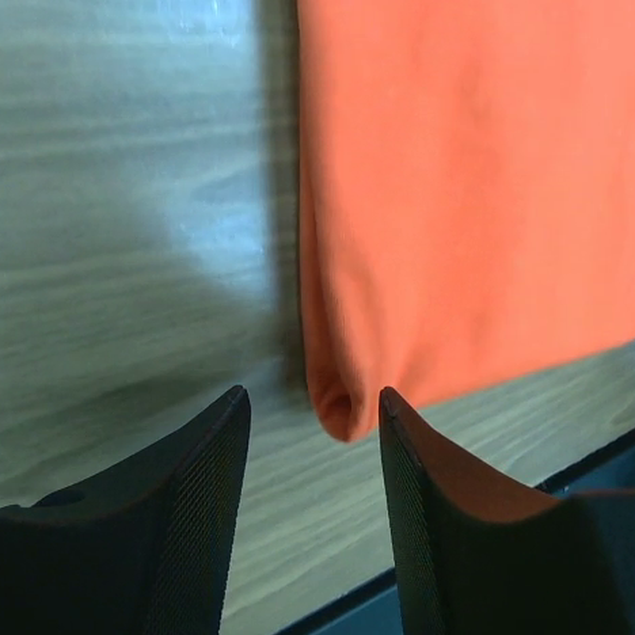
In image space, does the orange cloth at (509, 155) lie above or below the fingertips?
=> above
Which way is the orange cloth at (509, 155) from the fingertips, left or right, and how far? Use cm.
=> right by 7cm
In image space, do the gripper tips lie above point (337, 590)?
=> yes
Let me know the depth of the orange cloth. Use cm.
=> 18cm
